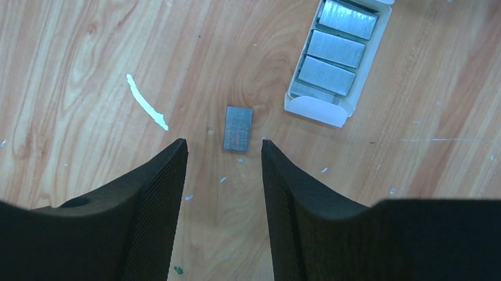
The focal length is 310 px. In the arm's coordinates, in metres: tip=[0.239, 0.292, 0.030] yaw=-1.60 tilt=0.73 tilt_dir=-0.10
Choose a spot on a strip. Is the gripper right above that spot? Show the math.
Strip: pixel (158, 118)
Spot straight below the gripper: (222, 142)
Error right in the picture ≈ -0.033 m
Error up in the picture ≈ 0.012 m
Picture right, in the arm's axes = (cos(yaw), sin(yaw)) = (cos(-1.60), sin(-1.60)) = (-0.029, -1.000)
Picture up, in the arm's axes = (-sin(yaw), cos(yaw)) = (1.000, -0.029)
Move = error right * picture right + error up * picture up = -0.033 * (-0.029, -1.000) + 0.012 * (1.000, -0.029) = (0.013, 0.033) m
Goal = tip + move = (0.239, 0.292) + (0.013, 0.033) = (0.252, 0.325) m
Length of the move = sqrt(0.013^2 + 0.033^2) = 0.035 m
Lined up (within 0.02 m)? 0.035 >= 0.02, so no
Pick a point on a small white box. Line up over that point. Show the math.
Small white box: pixel (316, 102)
Spot straight below the gripper: (222, 142)
Error right in the picture ≈ 0.041 m
Error up in the picture ≈ 0.022 m
Picture right, in the arm's axes = (cos(yaw), sin(yaw)) = (cos(-1.60), sin(-1.60)) = (-0.029, -1.000)
Picture up, in the arm's axes = (-sin(yaw), cos(yaw)) = (1.000, -0.029)
Move = error right * picture right + error up * picture up = 0.041 * (-0.029, -1.000) + 0.022 * (1.000, -0.029) = (0.021, -0.042) m
Goal = tip + move = (0.239, 0.292) + (0.021, -0.042) = (0.260, 0.250) m
Length of the move = sqrt(0.021^2 + (-0.042)^2) = 0.047 m
Lined up already (within 0.02 m)? 0.047 >= 0.02, so no
